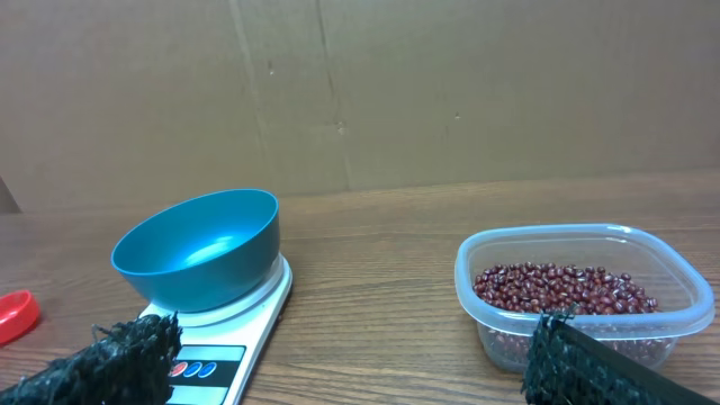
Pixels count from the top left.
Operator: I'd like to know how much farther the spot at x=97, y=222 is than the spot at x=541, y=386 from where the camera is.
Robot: 24.8 in
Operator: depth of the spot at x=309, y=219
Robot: 22.7 in
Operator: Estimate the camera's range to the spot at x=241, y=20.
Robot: 22.4 in
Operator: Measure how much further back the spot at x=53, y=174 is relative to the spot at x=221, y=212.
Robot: 13.1 in
